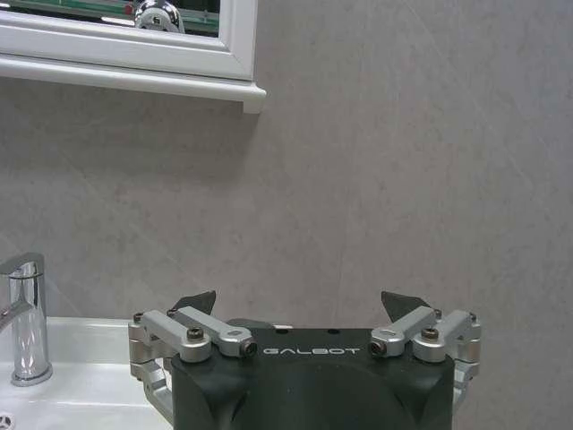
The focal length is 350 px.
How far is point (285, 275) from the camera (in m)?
0.600
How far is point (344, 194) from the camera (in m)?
0.592
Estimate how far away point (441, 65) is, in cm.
58.0
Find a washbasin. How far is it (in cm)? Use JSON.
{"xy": [92, 391], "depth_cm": 49.9}
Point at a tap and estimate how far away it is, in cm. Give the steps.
Location: (24, 313)
Edges: (18, 255), (29, 385)
Span in the image = sqrt((29 - 18)**2 + (385 - 255)**2) = 130 px
True span ~ 19.2 cm
Depth = focal length * true span / span in the image = 350 * 19.2 / 130 = 51.7 cm
